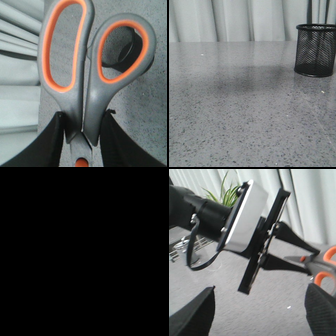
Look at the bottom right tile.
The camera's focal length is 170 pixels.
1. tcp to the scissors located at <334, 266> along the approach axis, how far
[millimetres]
107
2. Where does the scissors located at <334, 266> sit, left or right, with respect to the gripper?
right
